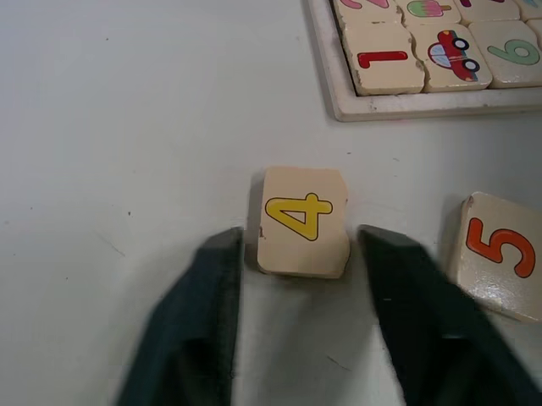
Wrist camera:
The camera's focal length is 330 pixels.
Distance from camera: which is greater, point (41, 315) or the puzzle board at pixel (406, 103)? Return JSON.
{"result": "puzzle board at pixel (406, 103)"}
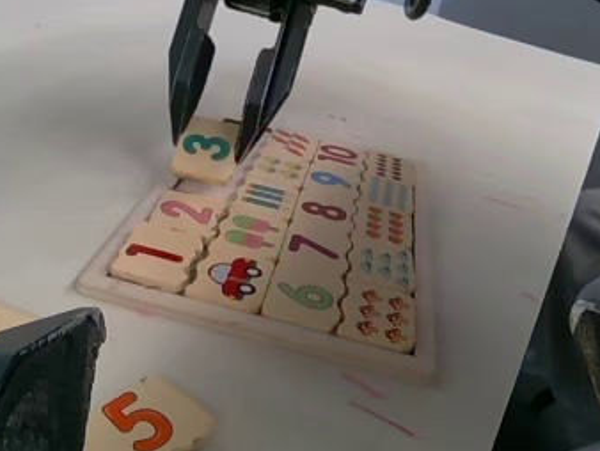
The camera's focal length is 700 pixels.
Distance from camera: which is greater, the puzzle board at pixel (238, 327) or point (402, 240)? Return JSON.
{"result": "point (402, 240)"}
